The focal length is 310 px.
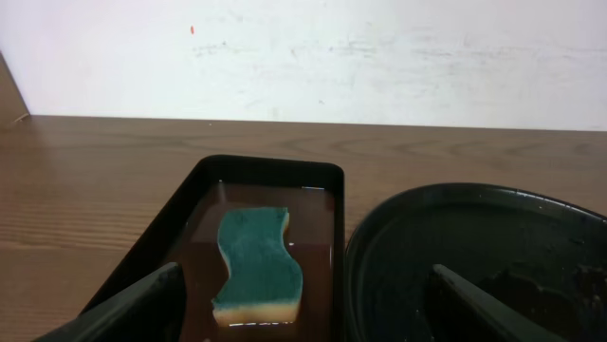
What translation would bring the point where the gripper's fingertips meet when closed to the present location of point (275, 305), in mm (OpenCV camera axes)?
(-23, 70, 143)

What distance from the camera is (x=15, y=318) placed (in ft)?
0.82

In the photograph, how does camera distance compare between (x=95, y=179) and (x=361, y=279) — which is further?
(x=95, y=179)

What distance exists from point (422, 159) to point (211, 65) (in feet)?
1.29

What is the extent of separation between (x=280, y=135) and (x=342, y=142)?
0.367ft

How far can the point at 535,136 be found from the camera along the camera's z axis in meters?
0.59

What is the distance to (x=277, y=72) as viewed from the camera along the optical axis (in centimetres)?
55.1

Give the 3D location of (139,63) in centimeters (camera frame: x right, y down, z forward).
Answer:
(-29.2, -19.0, 53.7)

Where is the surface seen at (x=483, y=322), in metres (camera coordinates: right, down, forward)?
(0.039, 0.033, 0.066)

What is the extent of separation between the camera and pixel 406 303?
0.27m

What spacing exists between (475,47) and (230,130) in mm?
457

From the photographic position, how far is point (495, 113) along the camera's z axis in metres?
0.60

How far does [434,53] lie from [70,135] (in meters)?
0.65

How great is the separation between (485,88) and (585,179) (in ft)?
0.72

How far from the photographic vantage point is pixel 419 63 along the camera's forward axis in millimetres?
546

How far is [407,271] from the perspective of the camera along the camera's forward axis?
0.995ft

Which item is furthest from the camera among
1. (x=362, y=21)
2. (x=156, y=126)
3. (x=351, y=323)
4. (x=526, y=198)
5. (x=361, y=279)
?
(x=156, y=126)

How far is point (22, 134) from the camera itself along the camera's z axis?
0.53 m

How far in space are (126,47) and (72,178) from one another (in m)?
0.24

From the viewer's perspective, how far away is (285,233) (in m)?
0.34

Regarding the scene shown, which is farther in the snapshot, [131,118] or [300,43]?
[131,118]

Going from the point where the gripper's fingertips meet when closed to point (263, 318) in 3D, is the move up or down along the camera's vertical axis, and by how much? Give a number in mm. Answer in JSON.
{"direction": "down", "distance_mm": 83}

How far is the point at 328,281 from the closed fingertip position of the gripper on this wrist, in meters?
0.21

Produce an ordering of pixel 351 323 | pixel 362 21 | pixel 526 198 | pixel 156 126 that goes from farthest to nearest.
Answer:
pixel 156 126 > pixel 362 21 > pixel 526 198 > pixel 351 323

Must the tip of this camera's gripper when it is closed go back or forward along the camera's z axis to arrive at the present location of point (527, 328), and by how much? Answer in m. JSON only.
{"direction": "back", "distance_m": 0.036}

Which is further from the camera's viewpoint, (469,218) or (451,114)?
(451,114)

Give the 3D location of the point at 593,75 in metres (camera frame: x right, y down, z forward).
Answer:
(0.531, -0.177, 0.564)
